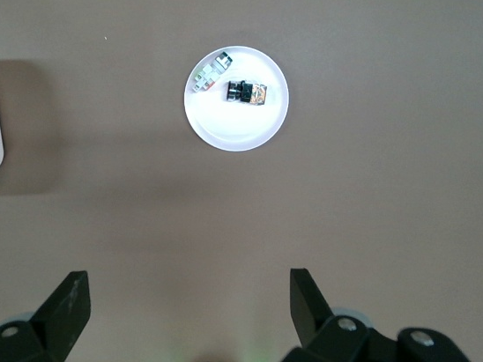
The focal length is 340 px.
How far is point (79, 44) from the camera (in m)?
0.61
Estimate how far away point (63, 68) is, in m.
0.62
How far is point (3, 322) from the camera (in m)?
0.73
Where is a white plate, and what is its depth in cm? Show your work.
Position in the image: (232, 126)
Edge pixels: (199, 135), (273, 61)
Apparent size = √((273 - 199)² + (135 - 61)²) = 105 px
True size ≈ 18.5 cm
Distance = focal length × true size / apparent size = 340 × 18.5 / 105 = 59.9 cm
